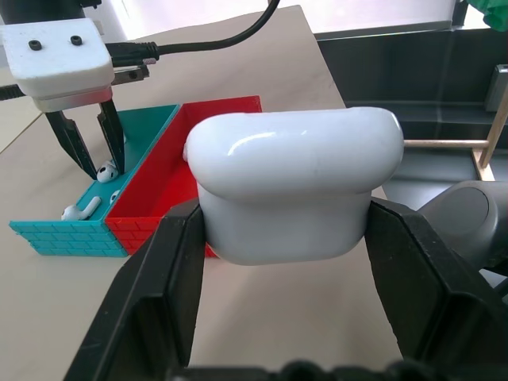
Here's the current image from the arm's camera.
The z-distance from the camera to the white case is seventy-two millimetres.
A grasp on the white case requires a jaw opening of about forty-seven millimetres.
